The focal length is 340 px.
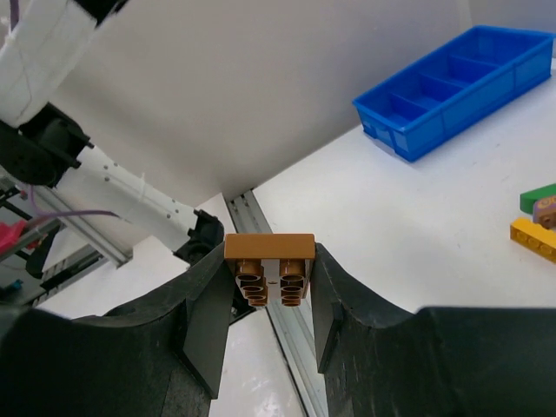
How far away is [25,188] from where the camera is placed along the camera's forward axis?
2.237ft

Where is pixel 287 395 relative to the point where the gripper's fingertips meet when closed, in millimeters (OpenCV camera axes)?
(8, 232, 300)

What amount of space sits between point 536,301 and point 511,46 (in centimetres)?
57.2

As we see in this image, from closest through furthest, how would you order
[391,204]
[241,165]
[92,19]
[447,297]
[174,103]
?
[92,19], [447,297], [391,204], [174,103], [241,165]

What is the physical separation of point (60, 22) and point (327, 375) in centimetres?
39.9

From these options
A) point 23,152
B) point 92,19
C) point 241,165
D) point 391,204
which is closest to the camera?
point 92,19

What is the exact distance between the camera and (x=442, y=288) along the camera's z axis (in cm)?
46.6

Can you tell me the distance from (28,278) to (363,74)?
2648mm

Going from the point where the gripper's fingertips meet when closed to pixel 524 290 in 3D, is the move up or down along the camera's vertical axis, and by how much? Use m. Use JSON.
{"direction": "down", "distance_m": 0.086}

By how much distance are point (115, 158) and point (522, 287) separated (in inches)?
30.49

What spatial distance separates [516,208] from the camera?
19.74 inches

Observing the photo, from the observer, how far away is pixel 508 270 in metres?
0.44

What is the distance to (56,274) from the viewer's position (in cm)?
97.7

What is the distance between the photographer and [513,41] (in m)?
0.70

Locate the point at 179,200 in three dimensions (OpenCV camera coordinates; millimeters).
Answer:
(-266, -15, 852)

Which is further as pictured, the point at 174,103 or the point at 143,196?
the point at 174,103

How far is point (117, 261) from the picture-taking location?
2.776 ft

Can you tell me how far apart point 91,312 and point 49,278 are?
0.32 metres

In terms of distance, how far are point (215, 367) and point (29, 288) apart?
2.83 metres

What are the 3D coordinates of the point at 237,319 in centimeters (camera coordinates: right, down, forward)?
(-8.1, 19.0, 57.2)

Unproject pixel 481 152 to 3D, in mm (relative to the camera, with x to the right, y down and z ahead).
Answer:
(353, -97, 608)

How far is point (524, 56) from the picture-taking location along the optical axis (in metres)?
0.61

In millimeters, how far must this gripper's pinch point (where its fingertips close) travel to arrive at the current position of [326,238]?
484

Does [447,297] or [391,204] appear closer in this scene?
[447,297]

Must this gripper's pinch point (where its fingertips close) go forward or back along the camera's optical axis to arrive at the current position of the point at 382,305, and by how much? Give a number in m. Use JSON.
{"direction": "back", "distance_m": 0.070}

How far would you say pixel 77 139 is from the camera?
0.46 m

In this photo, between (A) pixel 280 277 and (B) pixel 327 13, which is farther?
(B) pixel 327 13
